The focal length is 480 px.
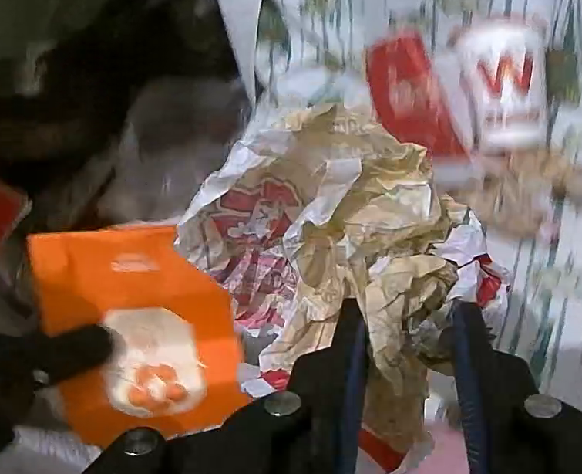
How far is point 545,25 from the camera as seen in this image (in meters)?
0.359

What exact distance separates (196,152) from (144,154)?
77 millimetres

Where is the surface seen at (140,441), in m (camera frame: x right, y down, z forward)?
(-0.029, 0.037, 0.078)

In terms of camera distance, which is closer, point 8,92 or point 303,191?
point 303,191

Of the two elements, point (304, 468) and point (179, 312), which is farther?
point (179, 312)

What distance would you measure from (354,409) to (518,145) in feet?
1.025

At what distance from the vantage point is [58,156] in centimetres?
60.3

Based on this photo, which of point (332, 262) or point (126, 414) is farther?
point (126, 414)

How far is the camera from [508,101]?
33.2 cm

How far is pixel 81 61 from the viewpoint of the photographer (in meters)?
0.636

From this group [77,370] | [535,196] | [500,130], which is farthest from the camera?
[500,130]

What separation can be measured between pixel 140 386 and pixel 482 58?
1.089 ft

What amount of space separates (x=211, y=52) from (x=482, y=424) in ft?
1.965

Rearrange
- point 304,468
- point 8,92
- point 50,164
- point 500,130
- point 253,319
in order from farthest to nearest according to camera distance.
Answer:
point 8,92 > point 50,164 > point 500,130 > point 253,319 > point 304,468

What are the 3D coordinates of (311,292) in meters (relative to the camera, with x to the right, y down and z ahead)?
(0.006, 0.016, 0.138)

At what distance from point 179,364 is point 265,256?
83 mm

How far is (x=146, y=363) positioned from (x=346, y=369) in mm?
137

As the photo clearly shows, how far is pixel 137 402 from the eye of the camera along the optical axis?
0.202 metres

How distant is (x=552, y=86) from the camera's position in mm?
386

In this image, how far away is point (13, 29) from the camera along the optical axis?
2.284ft

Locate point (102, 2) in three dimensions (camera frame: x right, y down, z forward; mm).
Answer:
(-312, -342, 630)

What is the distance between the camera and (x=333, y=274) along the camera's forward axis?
13.1cm

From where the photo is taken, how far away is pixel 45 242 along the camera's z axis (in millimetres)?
188
